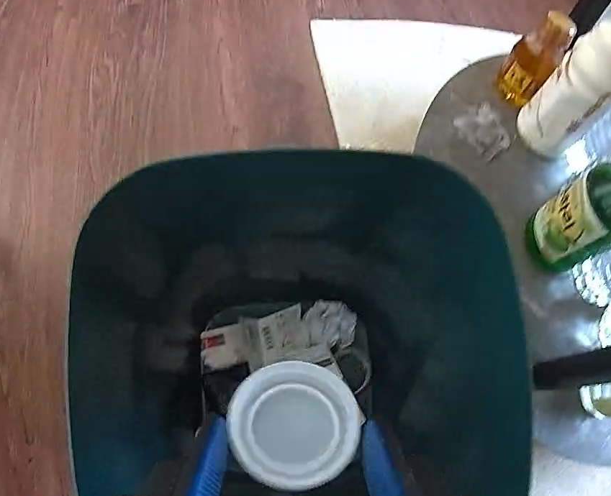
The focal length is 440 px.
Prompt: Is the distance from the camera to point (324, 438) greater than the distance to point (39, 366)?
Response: No

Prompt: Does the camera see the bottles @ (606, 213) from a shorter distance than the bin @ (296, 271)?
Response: Yes

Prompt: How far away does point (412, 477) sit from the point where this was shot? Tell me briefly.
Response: The depth is 8.3 centimeters.

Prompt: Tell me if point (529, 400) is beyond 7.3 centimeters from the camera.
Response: Yes

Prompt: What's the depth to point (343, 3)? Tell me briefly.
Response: It's roughly 63.8 centimeters from the lens.

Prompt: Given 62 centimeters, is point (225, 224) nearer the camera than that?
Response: Yes

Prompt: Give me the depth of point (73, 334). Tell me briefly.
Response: Approximately 18.1 centimeters.

